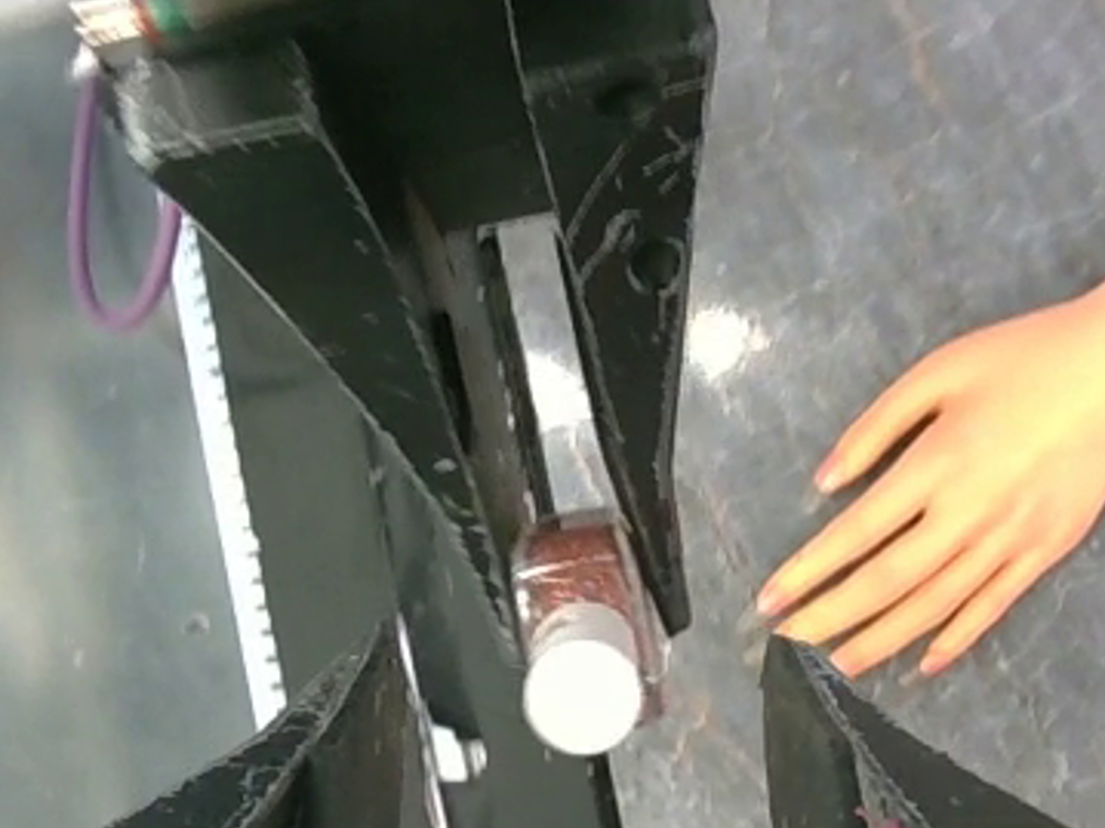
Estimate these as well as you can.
- Jaw opening for the round white cap @ (586, 681)?
- 15 millimeters
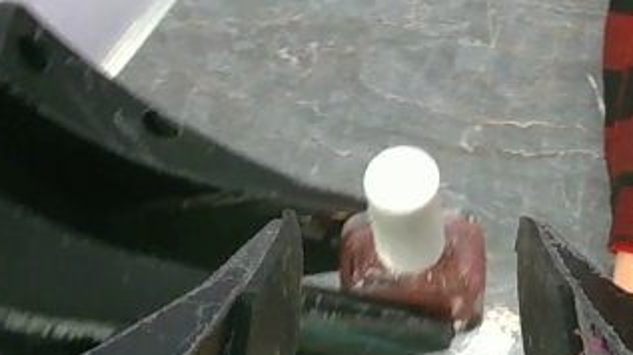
- Jaw opening for the white cap @ (404, 176)?
[A] 15 millimeters
[B] 28 millimeters
- A
